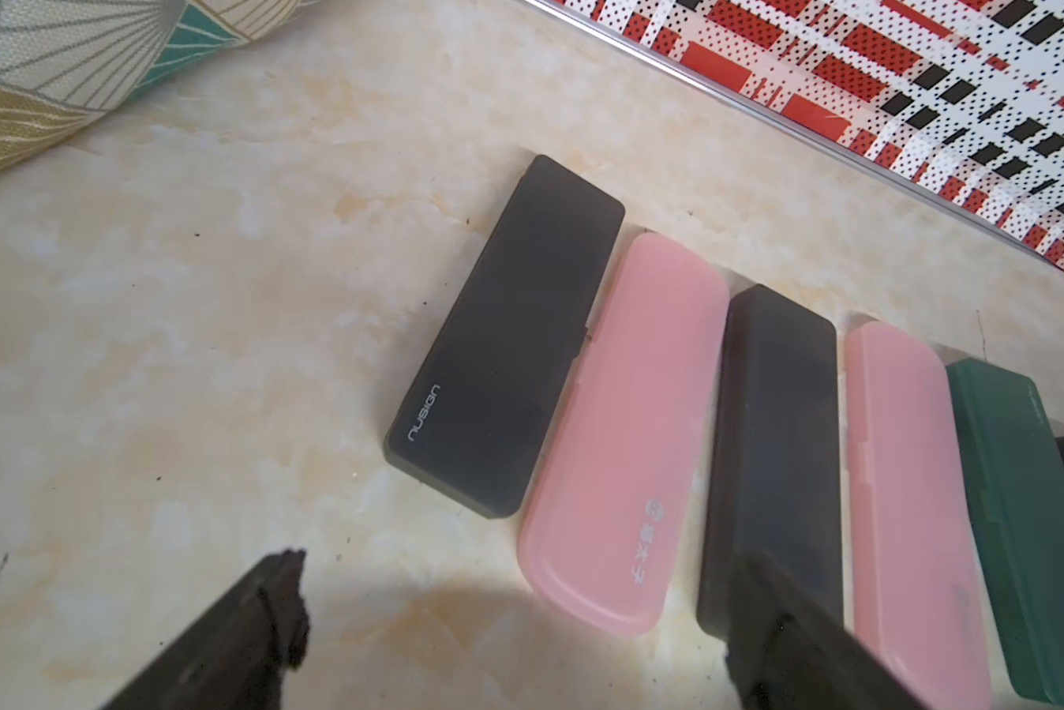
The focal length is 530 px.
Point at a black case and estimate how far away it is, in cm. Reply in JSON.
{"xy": [480, 400], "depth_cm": 25.7}
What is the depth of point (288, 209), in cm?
29.2
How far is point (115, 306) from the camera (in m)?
0.245
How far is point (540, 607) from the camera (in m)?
0.248
